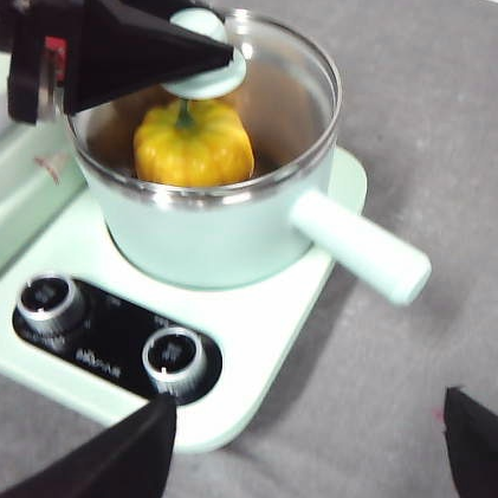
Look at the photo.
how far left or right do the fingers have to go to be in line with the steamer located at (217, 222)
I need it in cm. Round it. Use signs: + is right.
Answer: -5
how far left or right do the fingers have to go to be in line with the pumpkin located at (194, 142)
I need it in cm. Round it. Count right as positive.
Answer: -7
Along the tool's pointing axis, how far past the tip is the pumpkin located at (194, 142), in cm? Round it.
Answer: 25
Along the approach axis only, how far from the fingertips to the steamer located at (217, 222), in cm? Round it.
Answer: 17
